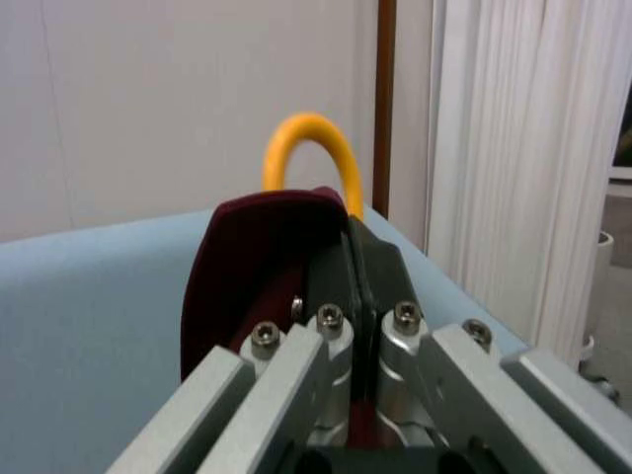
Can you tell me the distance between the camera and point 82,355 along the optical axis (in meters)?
0.486

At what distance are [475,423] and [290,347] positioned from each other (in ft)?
0.143

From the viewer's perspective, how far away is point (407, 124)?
1.103m

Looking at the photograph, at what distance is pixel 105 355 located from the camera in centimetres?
50.3

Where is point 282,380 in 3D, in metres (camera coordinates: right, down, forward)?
(-0.007, 0.024, 0.072)

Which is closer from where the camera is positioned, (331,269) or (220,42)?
(331,269)

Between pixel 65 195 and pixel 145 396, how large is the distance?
0.314m

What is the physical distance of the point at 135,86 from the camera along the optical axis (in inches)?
24.48

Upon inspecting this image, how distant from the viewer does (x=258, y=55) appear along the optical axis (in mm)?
765

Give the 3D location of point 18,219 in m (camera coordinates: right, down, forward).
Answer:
(-0.507, -0.024, 0.546)

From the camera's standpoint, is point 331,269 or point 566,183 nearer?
point 331,269

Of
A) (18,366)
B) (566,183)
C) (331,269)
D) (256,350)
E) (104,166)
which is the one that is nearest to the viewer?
(256,350)

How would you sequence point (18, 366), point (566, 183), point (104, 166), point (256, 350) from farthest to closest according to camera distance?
point (566, 183)
point (104, 166)
point (18, 366)
point (256, 350)

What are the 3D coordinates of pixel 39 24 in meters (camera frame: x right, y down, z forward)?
(-0.447, -0.264, 0.521)

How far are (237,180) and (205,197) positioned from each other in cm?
8.4

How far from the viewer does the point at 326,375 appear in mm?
87

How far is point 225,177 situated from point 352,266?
685 mm

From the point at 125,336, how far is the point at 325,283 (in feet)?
1.705

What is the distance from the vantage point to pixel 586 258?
0.835 m

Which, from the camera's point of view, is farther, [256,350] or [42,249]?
[42,249]

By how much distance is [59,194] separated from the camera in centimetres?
57.6

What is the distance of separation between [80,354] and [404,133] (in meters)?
0.997

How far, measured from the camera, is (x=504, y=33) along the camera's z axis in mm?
936
